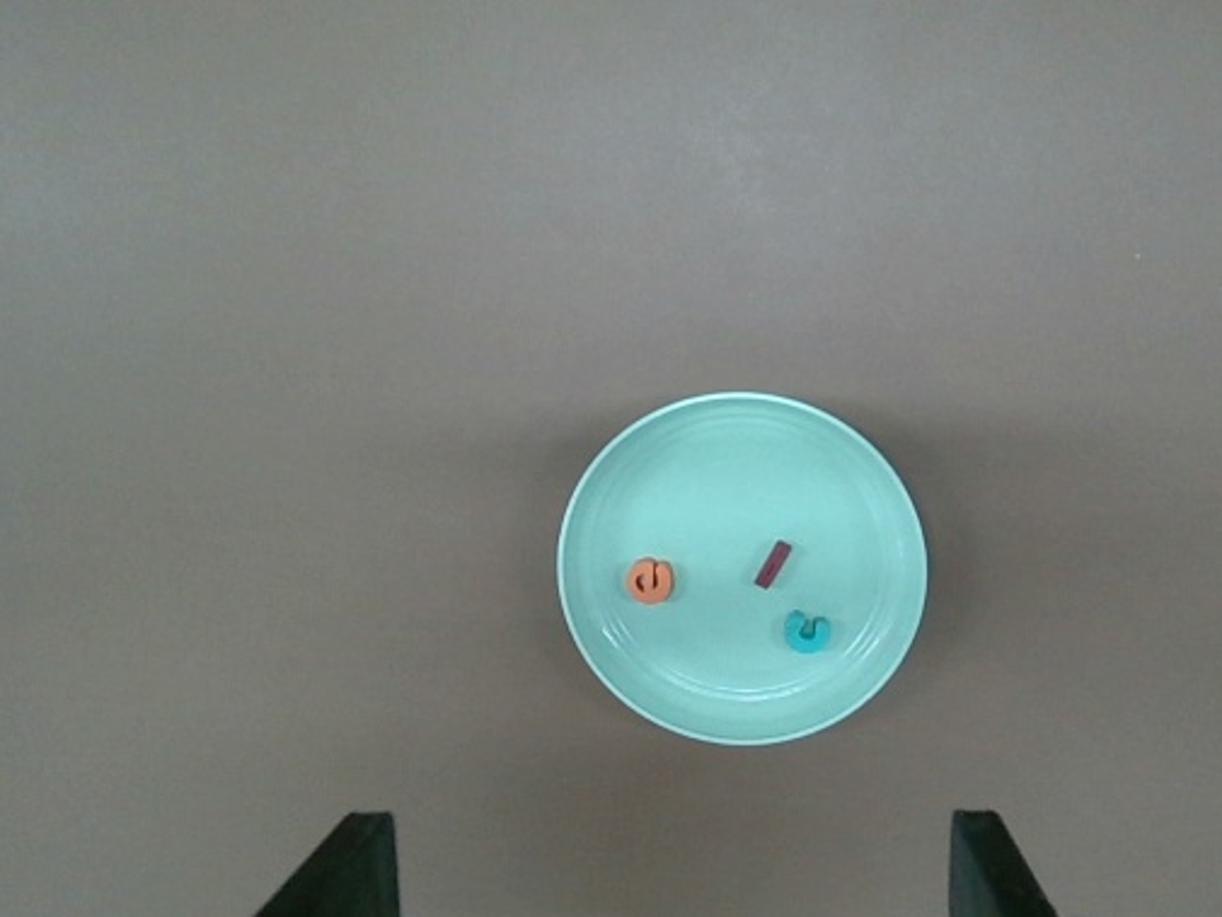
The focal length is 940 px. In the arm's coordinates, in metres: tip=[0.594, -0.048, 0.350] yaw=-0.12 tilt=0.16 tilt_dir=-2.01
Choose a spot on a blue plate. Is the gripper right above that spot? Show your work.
Blue plate: at (719, 477)
Where the gripper would land: (750, 436)
Gap right in the picture ≈ -0.017 m
Gap up in the picture ≈ -0.023 m
Picture right, in the arm's axes = (cos(yaw), sin(yaw)) = (cos(-0.12), sin(-0.12)) = (0.993, -0.120)
Picture up, in the arm's axes = (-sin(yaw), cos(yaw)) = (0.120, 0.993)
Move = gap right · picture right + gap up · picture up = -0.017 · (0.993, -0.120) + (-0.023) · (0.120, 0.993) = (-0.020, -0.021) m
New position = tip + move = (0.594, -0.048) + (-0.020, -0.021) = (0.574, -0.069) m
Distance to move = √((-0.020)² + (-0.021)²) = 0.029 m
Lined up (within 0.02 m)? 0.029 ≥ 0.02, so no
